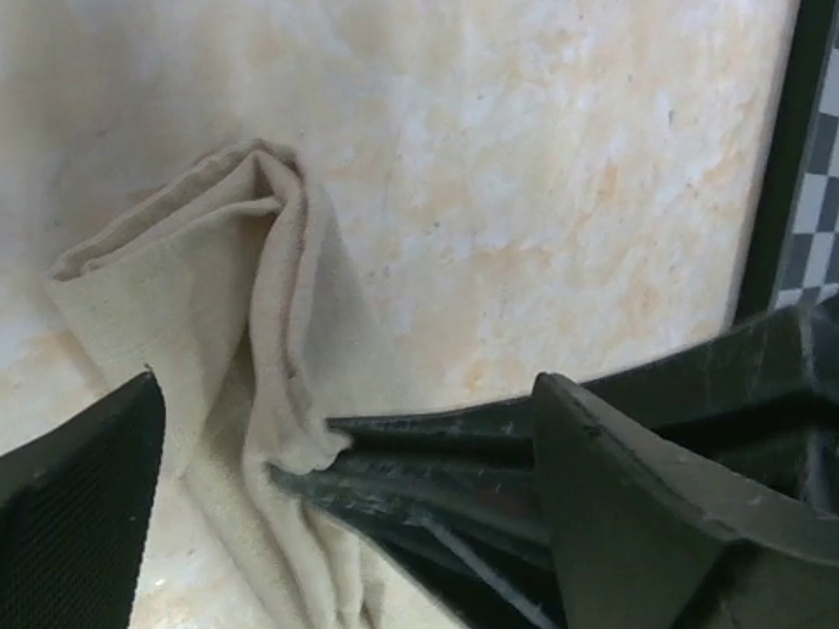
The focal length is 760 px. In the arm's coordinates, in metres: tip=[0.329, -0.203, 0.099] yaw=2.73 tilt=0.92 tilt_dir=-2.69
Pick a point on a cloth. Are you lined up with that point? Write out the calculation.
Cloth: pixel (210, 294)
Spot straight below the gripper: (183, 324)
Offset right in the picture ≈ 0.008 m
Offset up in the picture ≈ 0.008 m
Picture right, in the arm's axes = (cos(yaw), sin(yaw)) = (cos(2.73), sin(2.73)) = (-0.916, 0.400)
Picture up, in the arm's axes = (-sin(yaw), cos(yaw)) = (-0.400, -0.916)
Move = offset right × picture right + offset up × picture up = 0.008 × (-0.916, 0.400) + 0.008 × (-0.400, -0.916) = (-0.011, -0.004) m
Target = tip + move = (0.329, -0.203) + (-0.011, -0.004) = (0.318, -0.207) m
Distance to move = √((-0.011)² + (-0.004)²) = 0.012 m
Lined up (within 0.02 m)? 0.012 < 0.02, so yes
